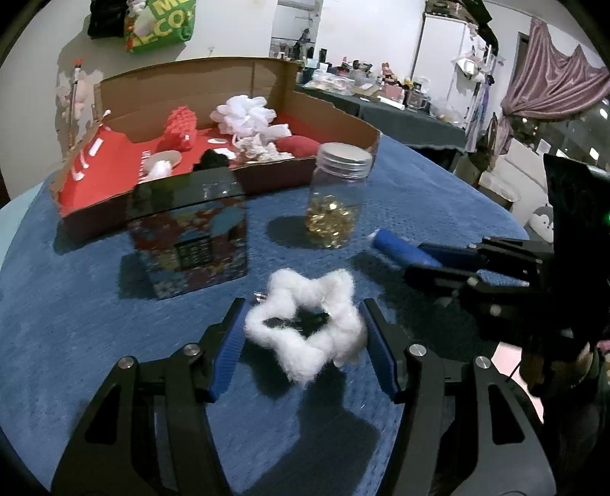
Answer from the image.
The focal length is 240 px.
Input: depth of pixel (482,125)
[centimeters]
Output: 159.8 centimeters
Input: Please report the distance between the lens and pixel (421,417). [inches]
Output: 1.7 inches
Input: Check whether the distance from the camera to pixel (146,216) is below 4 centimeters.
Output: no
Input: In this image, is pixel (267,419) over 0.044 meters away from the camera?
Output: yes
